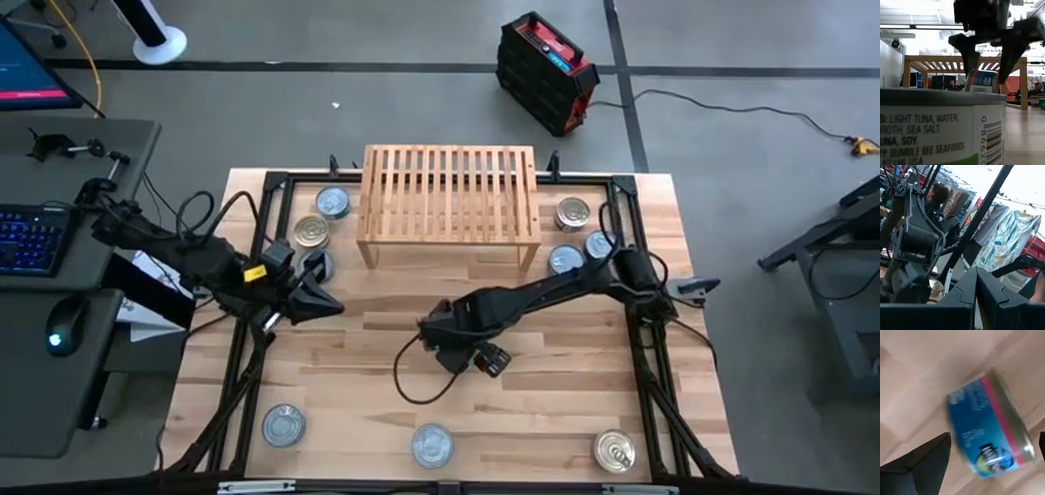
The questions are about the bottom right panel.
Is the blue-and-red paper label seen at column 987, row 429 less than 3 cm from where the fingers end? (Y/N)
Y

